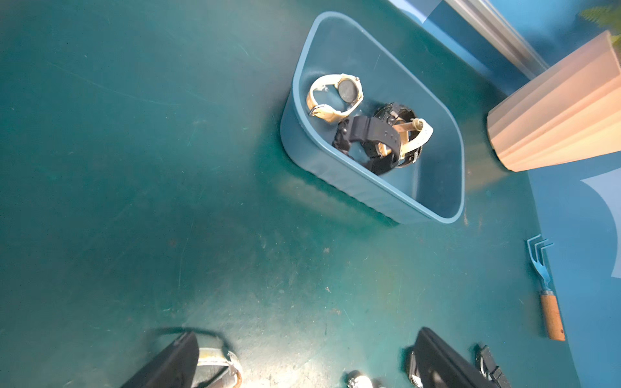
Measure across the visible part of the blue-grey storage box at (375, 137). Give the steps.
Actual size ≈ 16.5 cm
Edges: (345, 192), (412, 74)
Size in the image = sqrt((412 - 345)^2 + (192 - 74)^2) = 136 px
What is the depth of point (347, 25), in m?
0.234
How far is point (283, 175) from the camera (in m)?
0.231
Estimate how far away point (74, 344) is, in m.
0.139
